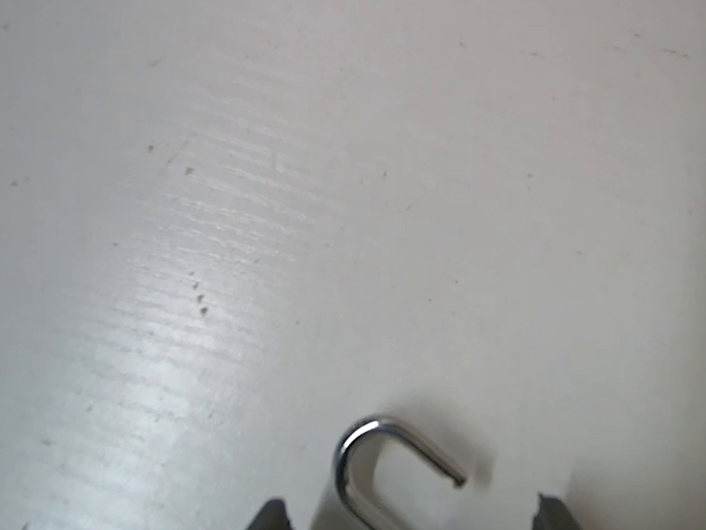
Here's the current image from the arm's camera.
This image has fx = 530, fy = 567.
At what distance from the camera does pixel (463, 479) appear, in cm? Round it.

Roughly 11 cm from the viewpoint.

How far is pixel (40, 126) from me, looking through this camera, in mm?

The camera is 139 mm from pixel (40, 126).

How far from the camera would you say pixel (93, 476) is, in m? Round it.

0.12 m from the camera.

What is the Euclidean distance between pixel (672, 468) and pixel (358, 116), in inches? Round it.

Somewhere around 4 in.

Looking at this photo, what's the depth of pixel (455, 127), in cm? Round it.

12 cm, roughly.

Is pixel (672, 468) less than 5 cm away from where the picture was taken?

No

